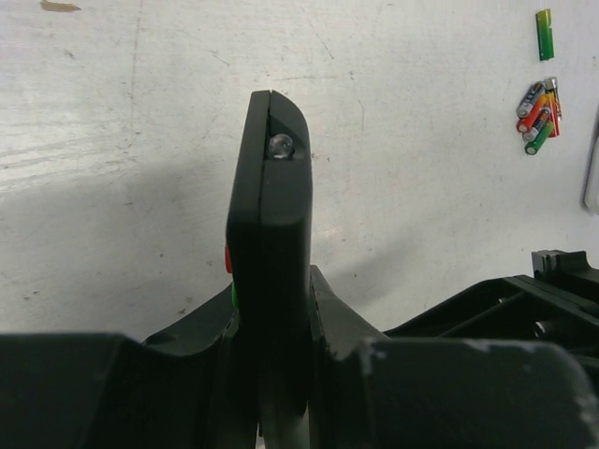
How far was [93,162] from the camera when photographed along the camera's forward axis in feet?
0.48

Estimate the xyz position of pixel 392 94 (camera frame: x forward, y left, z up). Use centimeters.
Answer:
(23.7, -6.2, 8.7)

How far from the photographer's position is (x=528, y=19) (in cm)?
32.6

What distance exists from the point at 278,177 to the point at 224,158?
0.12m

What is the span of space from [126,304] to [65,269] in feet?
0.09

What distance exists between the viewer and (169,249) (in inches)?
6.52

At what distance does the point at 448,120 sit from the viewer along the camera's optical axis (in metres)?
0.27

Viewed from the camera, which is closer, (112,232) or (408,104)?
(112,232)

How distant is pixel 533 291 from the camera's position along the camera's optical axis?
0.445 ft

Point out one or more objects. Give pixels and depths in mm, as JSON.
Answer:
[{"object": "black remote control", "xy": [271, 215], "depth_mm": 56}]

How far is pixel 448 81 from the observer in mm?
269

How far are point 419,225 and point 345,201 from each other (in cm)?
7.2

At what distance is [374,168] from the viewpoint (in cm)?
23.3

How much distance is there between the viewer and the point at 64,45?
0.14 metres

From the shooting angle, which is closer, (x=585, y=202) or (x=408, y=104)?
(x=408, y=104)

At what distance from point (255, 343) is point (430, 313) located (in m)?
0.12

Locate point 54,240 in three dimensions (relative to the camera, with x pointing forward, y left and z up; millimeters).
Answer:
(141, 94, -5)

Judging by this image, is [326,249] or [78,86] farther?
[326,249]
